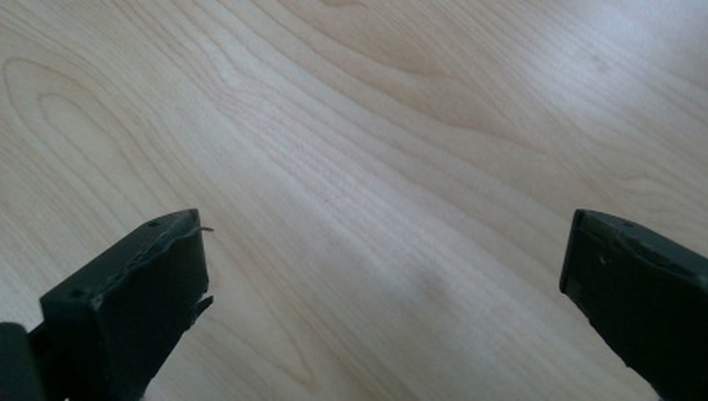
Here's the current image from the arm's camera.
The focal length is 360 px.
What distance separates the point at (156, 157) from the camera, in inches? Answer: about 5.5 in
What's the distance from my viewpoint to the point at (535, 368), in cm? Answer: about 13.1 cm
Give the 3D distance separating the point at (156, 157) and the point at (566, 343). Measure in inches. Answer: about 6.7 in
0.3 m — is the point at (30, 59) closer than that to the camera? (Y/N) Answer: Y
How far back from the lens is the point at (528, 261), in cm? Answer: about 14.3 cm
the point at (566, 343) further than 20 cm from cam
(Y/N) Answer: N
